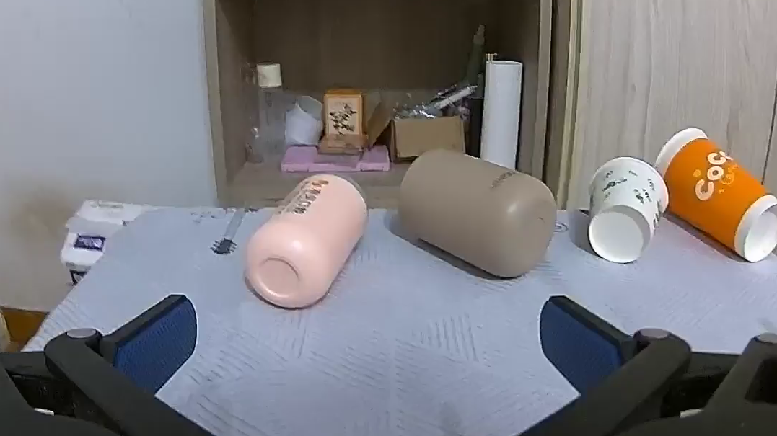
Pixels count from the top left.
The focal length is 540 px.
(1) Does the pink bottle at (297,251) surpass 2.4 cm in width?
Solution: yes
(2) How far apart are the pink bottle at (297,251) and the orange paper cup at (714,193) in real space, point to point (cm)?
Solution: 35.9 cm
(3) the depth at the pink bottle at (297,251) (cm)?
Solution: 32.0 cm
